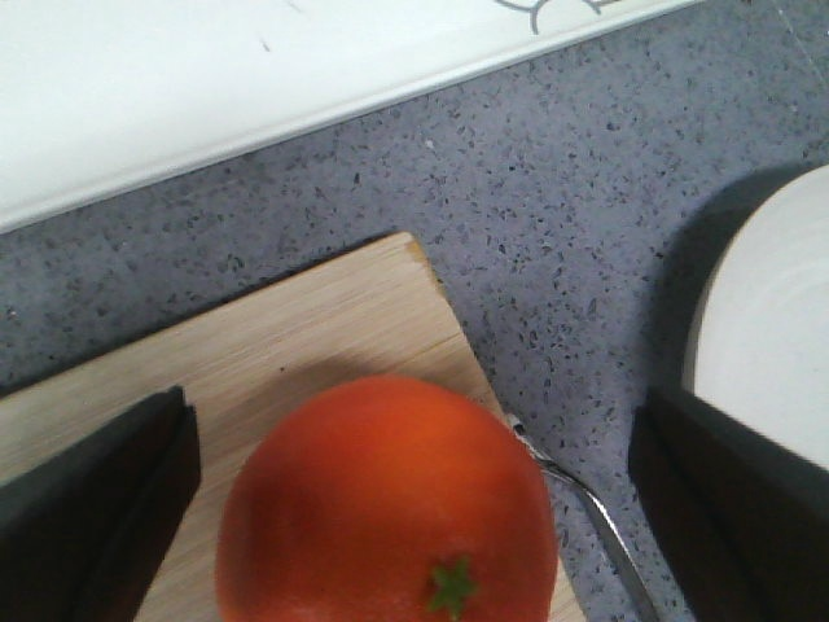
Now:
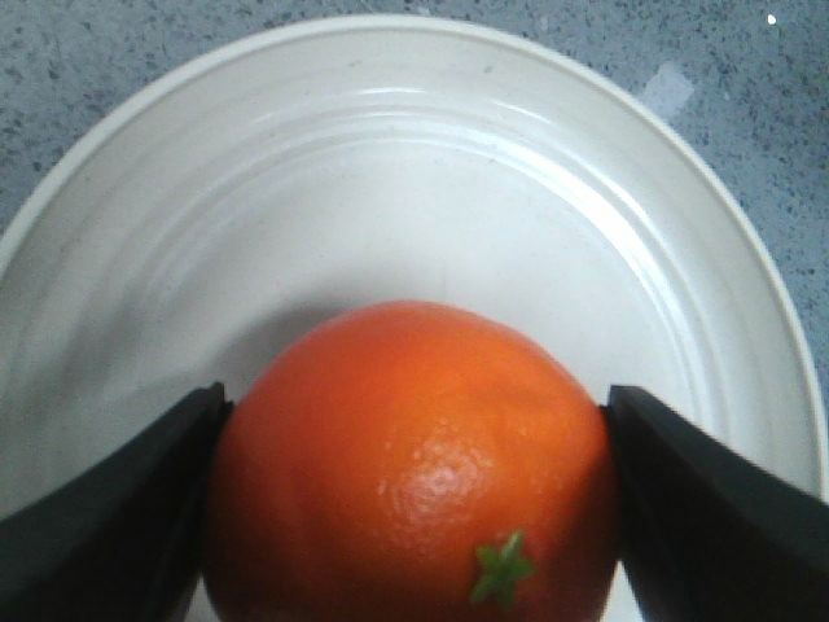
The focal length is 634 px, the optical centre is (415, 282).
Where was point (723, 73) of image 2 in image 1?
out of view
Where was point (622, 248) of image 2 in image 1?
out of view
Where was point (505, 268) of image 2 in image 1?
out of view
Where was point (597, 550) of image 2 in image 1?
on the gripper
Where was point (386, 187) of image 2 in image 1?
out of view
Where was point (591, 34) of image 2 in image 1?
out of view
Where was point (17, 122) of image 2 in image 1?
[678, 165]
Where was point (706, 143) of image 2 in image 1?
out of view
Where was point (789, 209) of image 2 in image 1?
out of view
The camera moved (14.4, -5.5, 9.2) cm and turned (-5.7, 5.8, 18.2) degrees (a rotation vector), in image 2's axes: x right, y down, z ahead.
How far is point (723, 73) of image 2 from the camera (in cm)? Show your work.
In image 1: out of view, so can't triangulate
Depth ≈ 22.3 cm
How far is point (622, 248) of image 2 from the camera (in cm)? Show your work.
In image 1: out of view, so can't triangulate
Depth ≈ 18.5 cm
